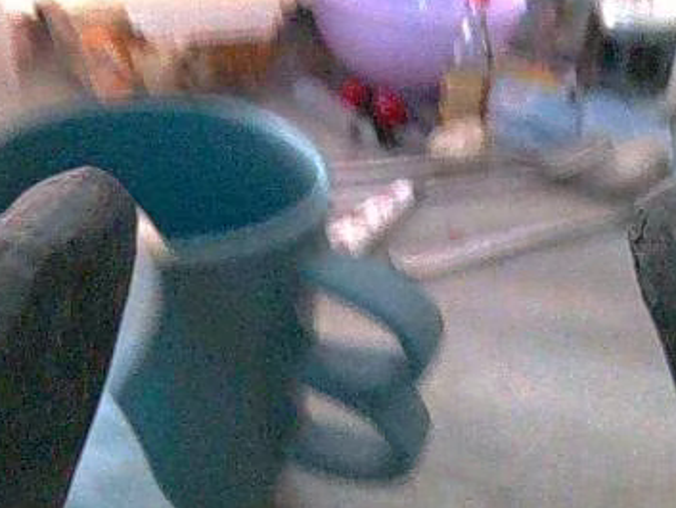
pixel (338, 434) z-depth:
7in
pixel (550, 192) rearward offset from pixel (29, 428):
12in
larger camera distance pixel (397, 282) or pixel (399, 254):
Pixel (399, 254)
depth reading for pixel (50, 369):
3in
pixel (554, 415) depth estimate:
10in
